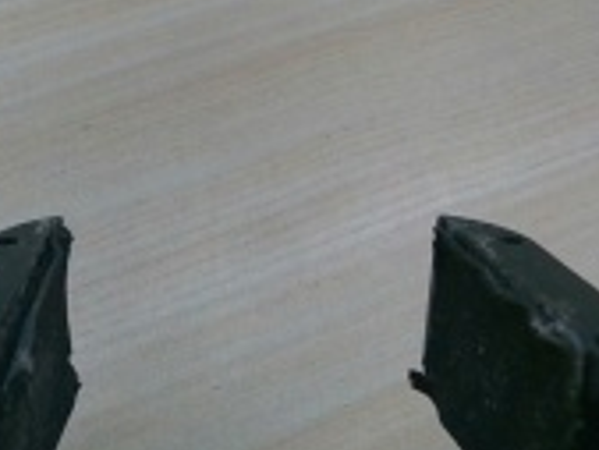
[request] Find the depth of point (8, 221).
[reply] I'd estimate 15 cm.
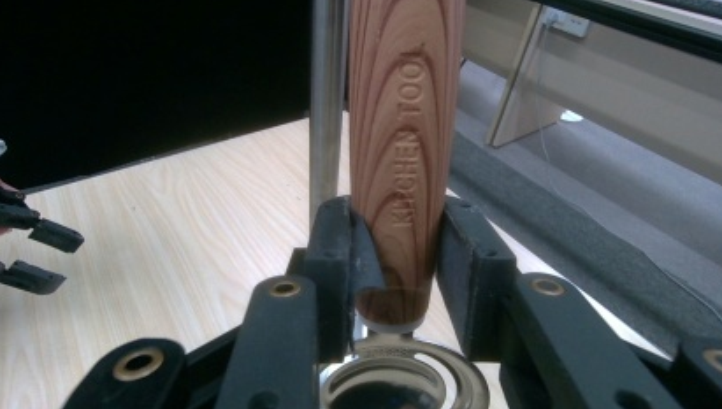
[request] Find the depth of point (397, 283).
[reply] I'd estimate 10 cm.
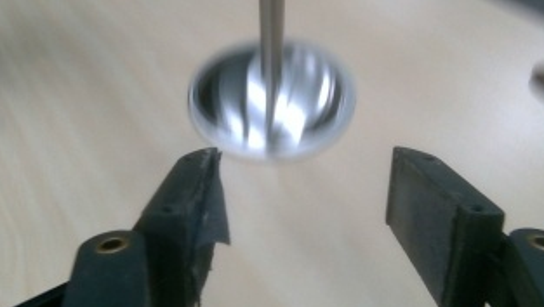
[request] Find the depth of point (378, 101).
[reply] I'd estimate 33 cm.
